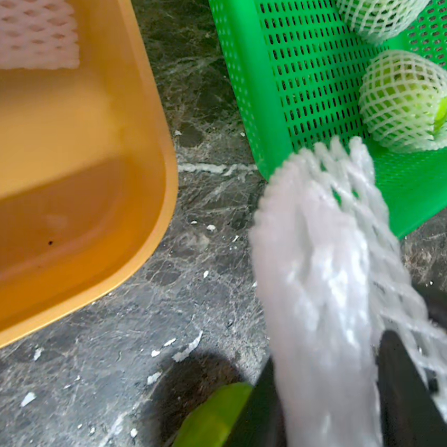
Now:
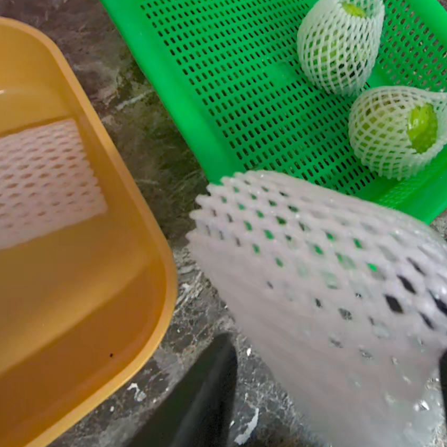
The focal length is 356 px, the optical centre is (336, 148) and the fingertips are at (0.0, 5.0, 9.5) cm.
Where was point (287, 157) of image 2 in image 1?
[294, 83]
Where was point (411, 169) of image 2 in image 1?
[414, 150]
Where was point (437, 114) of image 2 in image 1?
out of view
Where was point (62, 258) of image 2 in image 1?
[1, 106]
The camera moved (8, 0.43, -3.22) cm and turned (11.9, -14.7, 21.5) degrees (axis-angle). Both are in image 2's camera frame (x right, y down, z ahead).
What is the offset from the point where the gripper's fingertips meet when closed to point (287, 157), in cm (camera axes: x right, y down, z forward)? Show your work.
Match in image 1: (294, 83)
Lens distortion: small
Corrected for the turn = (294, 83) rotated by (-11.9, 14.7, -21.5) degrees = (377, 159)
Disparity in x = 377 − 287 = 90 px
Pixels from centre = 377 − 336 = 41 px
Depth = (focal length × move right − pixels from centre × move ahead) / disparity = (356 × 8 − 41 × (-3.22)) / 90 = (2848 − (-132.02)) / 90 = 2980.02 / 90 = 33.1 cm
Right of the camera = (x − centre x) × depth / focal length = (287 − 336) × 33.1 / 356 = -4.6 cm
Down from the camera = (y − centre y) × depth / focal length = (157 − 148) × 33.1 / 356 = 0.8 cm
From the fingertips = (right, down, depth) − fingertips = (-4.6, 0.8, 33.1) − (0.0, 5.0, 9.5) = (-4.6, -4.2, 23.6) cm
Is that point where the fingertips would close? no
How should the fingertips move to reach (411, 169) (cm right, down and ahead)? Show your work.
Match in image 1: (414, 150)
Lens distortion: small
Corrected for the turn = (414, 150) rotated by (-11.9, 14.7, -21.5) degrees = (527, 177)
Disparity in x = 527 − 411 = 116 px
Pixels from centre = 527 − 336 = 191 px
Depth = (focal length × move right − pixels from centre × move ahead) / disparity = (356 × 8 − 191 × (-3.22)) / 116 = (2848 − (-615.02)) / 116 = 3463.02 / 116 = 29.9 cm
Right of the camera = (x − centre x) × depth / focal length = (411 − 336) × 29.9 / 356 = 6.3 cm
Down from the camera = (y − centre y) × depth / focal length = (169 − 148) × 29.9 / 356 = 1.8 cm
From the fingertips = (right, down, depth) − fingertips = (6.3, 1.8, 29.9) − (0.0, 5.0, 9.5) = (6.3, -3.2, 20.4) cm
Is that point where the fingertips would close? no
